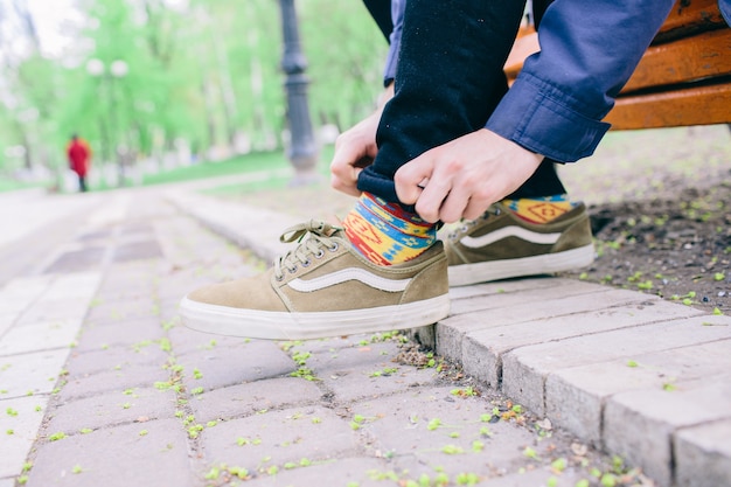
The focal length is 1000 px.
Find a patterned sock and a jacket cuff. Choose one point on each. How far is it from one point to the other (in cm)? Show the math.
Patterned sock: at (387, 231), depth ≈ 110.2 cm
Jacket cuff: at (547, 120), depth ≈ 97.0 cm
Offset in the image plane ≈ 18.5 cm
Depth offset = 110.2 - 97.0 = 13.2 cm
Distance = √(offset in the image plane² + depth offset²) = √(18.5² + 13.2²) = 22.7 cm
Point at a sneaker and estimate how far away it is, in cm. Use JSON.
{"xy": [322, 293], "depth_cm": 110.1}
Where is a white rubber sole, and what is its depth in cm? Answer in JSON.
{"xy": [311, 320], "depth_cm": 109.7}
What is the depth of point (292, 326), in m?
1.095
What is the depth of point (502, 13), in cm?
100.6
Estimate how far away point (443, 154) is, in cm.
100.1
